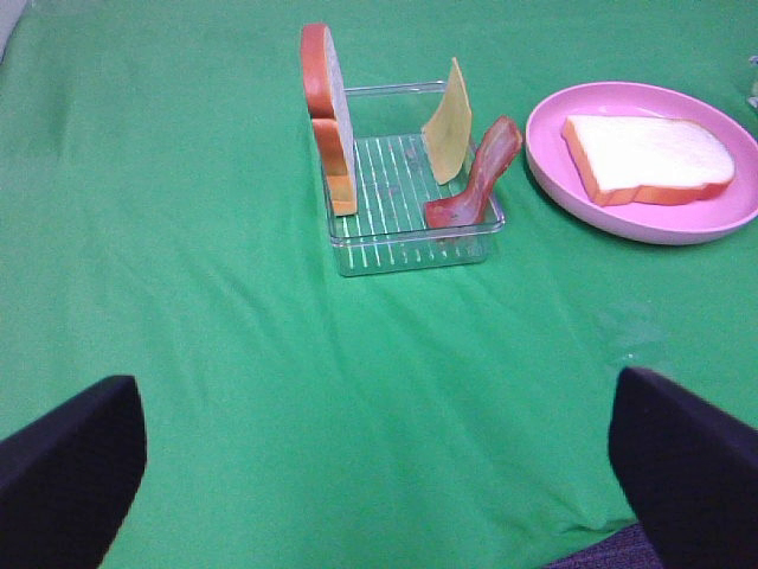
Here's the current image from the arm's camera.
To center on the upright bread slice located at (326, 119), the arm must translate left.
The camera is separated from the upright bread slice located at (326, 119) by 43.4 cm.
